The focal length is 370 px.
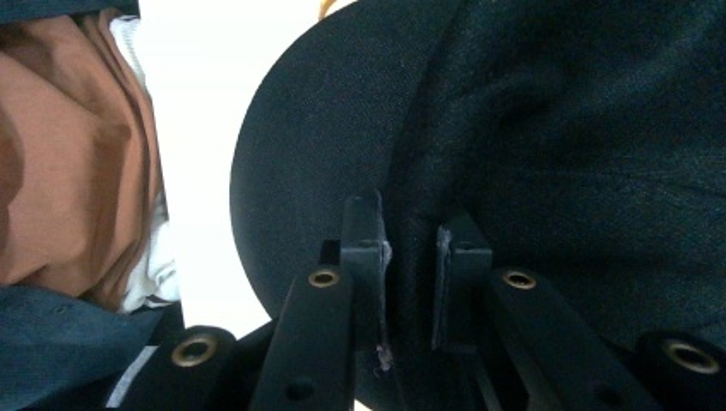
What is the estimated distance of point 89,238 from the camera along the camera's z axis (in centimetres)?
35.9

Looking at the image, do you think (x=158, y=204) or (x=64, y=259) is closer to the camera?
(x=64, y=259)

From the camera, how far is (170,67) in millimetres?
390

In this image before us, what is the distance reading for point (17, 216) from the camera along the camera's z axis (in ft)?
1.096

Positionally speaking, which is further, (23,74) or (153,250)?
(153,250)

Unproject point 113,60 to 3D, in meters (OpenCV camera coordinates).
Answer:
(-0.264, -0.153, 0.392)

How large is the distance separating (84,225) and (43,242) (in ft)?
0.112

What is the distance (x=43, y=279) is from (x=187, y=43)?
0.274 m

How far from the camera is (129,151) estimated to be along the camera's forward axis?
0.389 m

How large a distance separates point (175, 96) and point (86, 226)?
0.511 feet

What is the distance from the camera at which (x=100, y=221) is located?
36.8cm

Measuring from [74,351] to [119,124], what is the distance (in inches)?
10.05

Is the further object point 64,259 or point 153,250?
point 153,250

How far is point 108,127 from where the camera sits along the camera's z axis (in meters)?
0.374

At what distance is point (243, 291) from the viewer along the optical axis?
0.403 metres

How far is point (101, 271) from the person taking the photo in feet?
1.246

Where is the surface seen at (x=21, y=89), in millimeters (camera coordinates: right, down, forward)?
(-313, -106, 340)

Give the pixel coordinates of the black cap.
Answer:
[550, 139]
